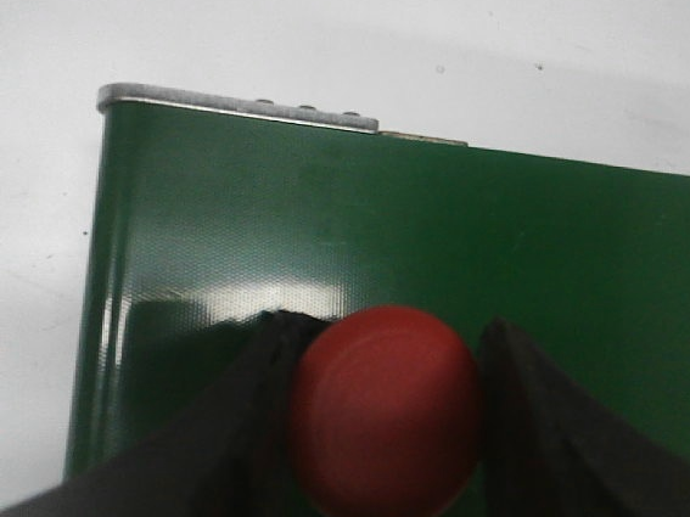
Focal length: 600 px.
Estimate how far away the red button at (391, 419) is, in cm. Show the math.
Actual span ≈ 3.6 cm
Opposite edges: (289, 419), (480, 419)
Span in the image = 480 − 289 = 191 px
Distance from the camera = focal length × actual span ÷ span in the image = 600 × 3.6 ÷ 191 = 11.3 cm
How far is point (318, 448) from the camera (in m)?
0.11
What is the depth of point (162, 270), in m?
0.16
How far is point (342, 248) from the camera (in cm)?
18.1
